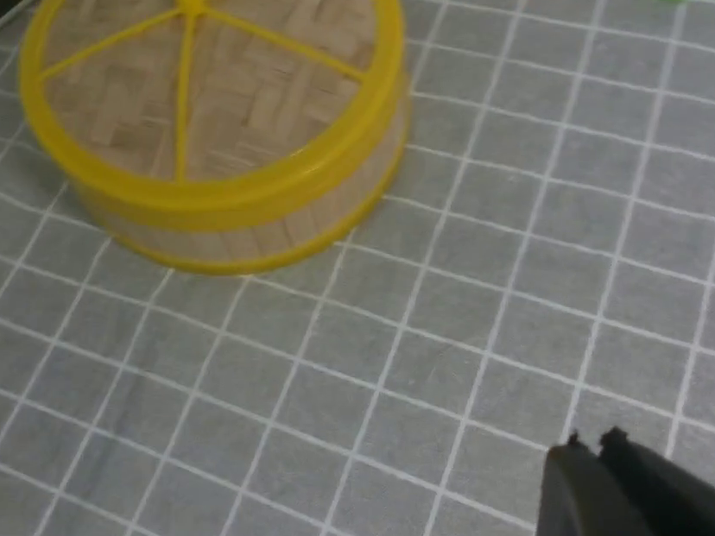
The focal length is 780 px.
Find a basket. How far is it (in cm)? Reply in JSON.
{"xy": [255, 232], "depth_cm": 43.7}
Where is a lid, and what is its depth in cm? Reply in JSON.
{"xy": [203, 85], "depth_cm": 44.4}
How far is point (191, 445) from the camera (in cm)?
44.4
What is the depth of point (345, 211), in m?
0.457
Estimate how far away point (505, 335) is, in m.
0.439
